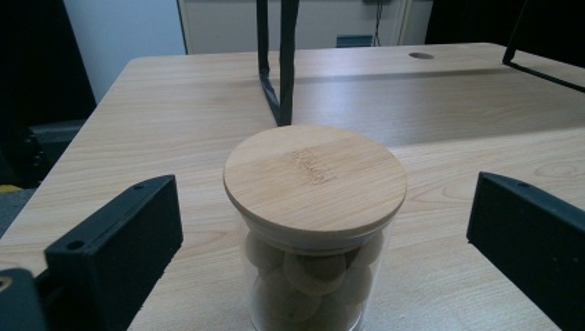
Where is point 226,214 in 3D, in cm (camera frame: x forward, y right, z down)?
(23.0, -5.1, 3.7)

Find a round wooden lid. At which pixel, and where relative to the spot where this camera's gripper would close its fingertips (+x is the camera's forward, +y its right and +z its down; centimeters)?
(315,179), offset (0.8, 0.0, -0.2)

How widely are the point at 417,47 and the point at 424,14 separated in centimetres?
119.7

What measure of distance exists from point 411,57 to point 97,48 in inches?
59.44

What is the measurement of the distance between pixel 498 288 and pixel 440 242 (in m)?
0.04

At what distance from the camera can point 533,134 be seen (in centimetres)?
32.8

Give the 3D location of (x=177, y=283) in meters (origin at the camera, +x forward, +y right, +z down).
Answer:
(0.180, -0.070, 0.071)

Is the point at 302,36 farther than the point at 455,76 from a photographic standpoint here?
Yes

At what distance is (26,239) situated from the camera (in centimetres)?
20.5

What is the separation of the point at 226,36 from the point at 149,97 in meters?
1.26

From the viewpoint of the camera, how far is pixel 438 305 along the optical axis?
0.16 meters

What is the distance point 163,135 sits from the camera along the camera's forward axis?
0.33 metres

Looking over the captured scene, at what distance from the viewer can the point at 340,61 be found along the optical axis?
0.57 m

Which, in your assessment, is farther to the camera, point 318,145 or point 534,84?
point 534,84

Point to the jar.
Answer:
(313, 275)

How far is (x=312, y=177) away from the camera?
124 mm

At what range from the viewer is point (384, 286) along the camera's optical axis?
17.2 cm

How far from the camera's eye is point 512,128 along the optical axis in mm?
338
